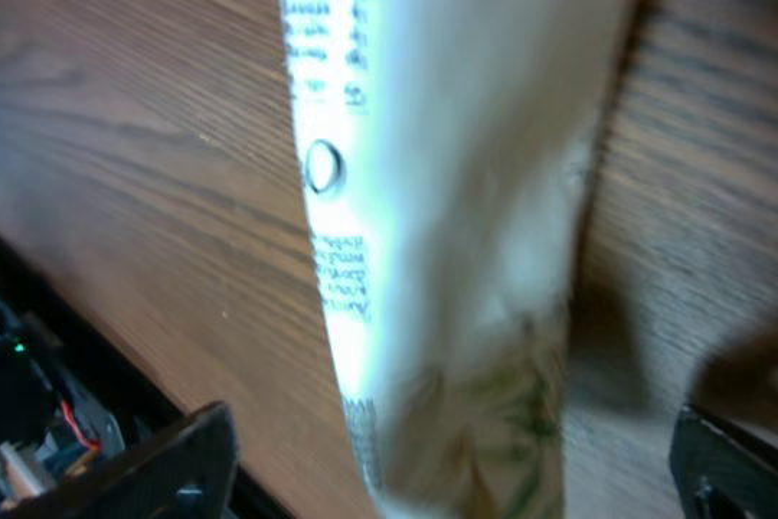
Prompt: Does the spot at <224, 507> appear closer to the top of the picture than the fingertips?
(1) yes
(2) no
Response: (2)

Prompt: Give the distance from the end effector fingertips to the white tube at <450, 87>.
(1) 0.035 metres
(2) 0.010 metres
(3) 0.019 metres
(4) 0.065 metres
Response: (4)

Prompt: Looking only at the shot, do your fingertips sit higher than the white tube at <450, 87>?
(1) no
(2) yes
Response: (1)

